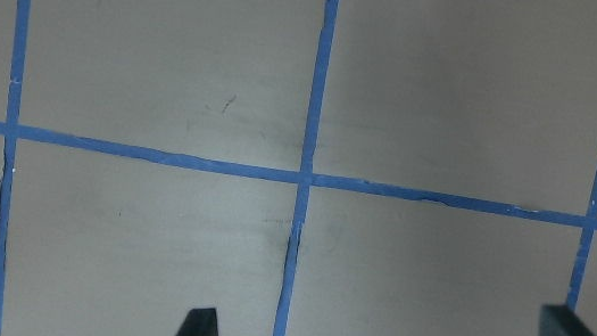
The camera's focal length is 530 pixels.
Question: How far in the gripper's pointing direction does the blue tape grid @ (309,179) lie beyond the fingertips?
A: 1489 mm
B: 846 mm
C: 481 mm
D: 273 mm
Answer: D

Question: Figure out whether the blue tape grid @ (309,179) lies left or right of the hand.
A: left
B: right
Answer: A

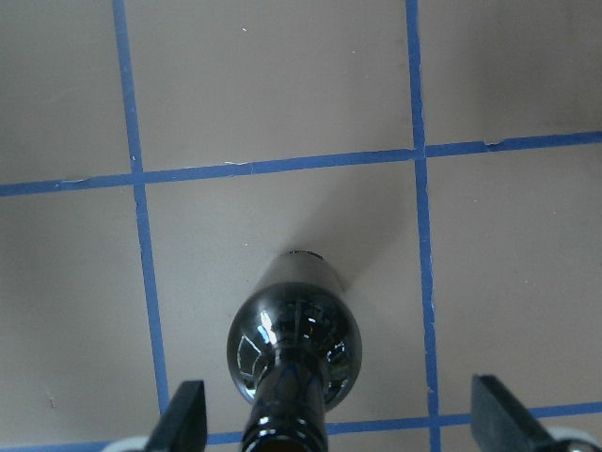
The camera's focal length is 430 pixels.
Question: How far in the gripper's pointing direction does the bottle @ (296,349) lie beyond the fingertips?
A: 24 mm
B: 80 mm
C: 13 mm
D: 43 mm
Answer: D

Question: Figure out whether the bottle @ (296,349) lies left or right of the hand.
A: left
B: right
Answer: A

